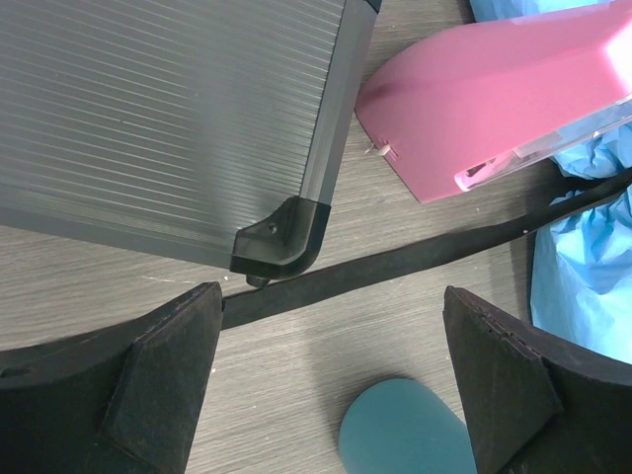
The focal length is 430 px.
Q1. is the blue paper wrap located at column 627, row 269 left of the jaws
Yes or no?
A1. No

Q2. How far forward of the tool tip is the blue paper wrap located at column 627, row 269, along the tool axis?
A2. Approx. 11.2 cm

